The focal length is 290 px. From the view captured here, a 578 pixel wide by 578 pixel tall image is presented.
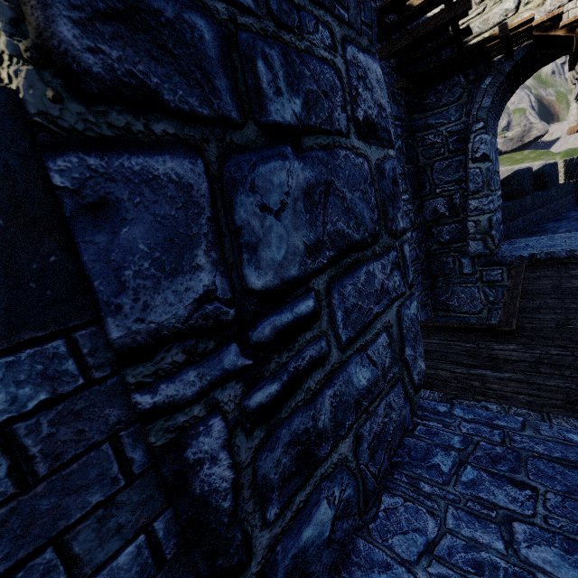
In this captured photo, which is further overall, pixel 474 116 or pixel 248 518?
pixel 474 116

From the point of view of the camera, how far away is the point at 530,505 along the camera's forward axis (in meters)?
1.56

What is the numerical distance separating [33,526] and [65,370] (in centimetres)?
34

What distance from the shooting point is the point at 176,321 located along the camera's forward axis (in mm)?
870

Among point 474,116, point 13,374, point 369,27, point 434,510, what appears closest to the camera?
point 13,374

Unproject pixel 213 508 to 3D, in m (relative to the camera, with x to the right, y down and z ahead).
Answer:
(-0.25, 0.72, 0.95)

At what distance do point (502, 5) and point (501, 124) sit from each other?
94.2 m

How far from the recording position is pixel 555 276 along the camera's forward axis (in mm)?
4691

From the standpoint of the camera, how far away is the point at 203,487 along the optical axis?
928 millimetres

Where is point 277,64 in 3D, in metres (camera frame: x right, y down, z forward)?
(-0.05, -0.97, 1.25)

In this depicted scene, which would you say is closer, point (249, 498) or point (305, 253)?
point (249, 498)

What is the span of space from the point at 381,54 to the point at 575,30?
2.95 metres

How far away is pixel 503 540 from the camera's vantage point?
1432mm

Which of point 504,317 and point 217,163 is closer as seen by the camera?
point 217,163

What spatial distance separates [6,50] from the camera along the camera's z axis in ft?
2.08

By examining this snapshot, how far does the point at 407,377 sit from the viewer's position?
7.45 ft

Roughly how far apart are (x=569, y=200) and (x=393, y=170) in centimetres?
1497

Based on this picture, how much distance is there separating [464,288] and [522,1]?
5839mm

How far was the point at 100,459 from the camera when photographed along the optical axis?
0.74 m

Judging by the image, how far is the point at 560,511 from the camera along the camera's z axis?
1499 millimetres

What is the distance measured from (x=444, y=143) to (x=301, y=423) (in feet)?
25.8

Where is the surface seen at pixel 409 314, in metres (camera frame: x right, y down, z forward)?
(0.98, 0.21, 2.35)

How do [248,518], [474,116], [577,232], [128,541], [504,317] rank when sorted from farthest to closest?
[577,232]
[474,116]
[504,317]
[248,518]
[128,541]
